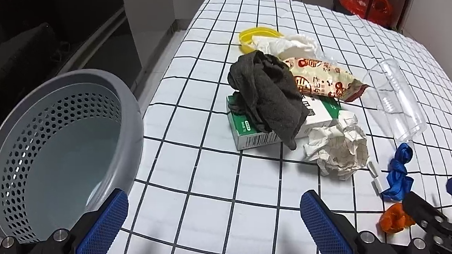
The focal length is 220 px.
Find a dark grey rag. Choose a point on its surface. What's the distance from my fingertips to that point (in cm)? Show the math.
Where the fingertips would meet: pixel (214, 185), depth ~ 13.1 cm
Dark grey rag: pixel (267, 92), depth ~ 16.3 cm
Ahead = object depth - fingertip depth = 16.3 - 13.1 = 3.2 cm
Right of the fingertips ~ 4.1 cm
Down from the fingertips ~ -6.4 cm
Distance = sqrt(ahead**2 + right**2 + down**2) = sqrt(3.2**2 + 4.1**2 + (-6.4)**2) = 8.2 cm
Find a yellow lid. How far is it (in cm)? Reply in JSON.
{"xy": [245, 38], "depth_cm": 31.0}
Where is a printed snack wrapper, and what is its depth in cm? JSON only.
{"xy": [323, 78], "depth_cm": 20.1}
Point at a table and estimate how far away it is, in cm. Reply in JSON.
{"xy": [207, 211], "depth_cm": 16.8}
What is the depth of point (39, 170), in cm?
27.6
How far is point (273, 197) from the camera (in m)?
0.17
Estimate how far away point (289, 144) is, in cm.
16.3
